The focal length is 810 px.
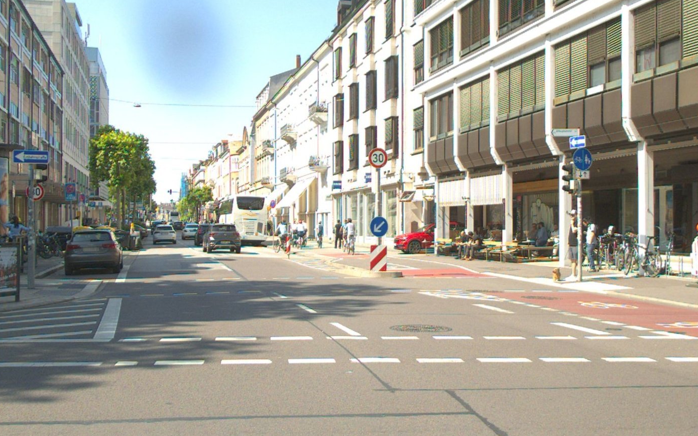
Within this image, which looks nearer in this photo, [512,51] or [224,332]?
[224,332]

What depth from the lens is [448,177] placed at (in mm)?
38886

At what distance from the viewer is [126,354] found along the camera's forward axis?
29.9 ft

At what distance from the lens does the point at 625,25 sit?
77.3 feet

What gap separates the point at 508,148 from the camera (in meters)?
31.4

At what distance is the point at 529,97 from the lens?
1179 inches

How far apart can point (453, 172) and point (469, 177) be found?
264cm

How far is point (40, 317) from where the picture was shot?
13250 mm

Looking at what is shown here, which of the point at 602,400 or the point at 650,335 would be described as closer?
the point at 602,400

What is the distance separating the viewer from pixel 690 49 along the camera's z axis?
2110 cm

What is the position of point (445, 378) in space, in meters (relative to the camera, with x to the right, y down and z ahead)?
(0.91, 1.45, 7.74)

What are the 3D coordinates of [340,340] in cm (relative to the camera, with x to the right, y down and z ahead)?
(-10, 146, 1014)

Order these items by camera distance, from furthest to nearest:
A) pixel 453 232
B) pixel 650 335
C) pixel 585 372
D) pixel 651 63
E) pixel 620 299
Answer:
pixel 453 232
pixel 651 63
pixel 620 299
pixel 650 335
pixel 585 372

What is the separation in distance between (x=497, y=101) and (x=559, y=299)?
16.9 m

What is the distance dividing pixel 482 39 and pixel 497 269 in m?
11.1

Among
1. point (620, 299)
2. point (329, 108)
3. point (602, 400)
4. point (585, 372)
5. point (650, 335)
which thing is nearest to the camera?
point (602, 400)

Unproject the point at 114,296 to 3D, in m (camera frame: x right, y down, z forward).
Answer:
(-5.10, 1.63, 17.66)

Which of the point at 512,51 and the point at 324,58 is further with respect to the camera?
the point at 324,58

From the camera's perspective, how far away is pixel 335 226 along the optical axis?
55.1 m

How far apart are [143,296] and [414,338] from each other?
29.6ft

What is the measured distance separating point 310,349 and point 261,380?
2015 millimetres

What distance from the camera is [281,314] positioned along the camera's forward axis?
13403mm

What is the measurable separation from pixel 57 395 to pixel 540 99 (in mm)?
24627
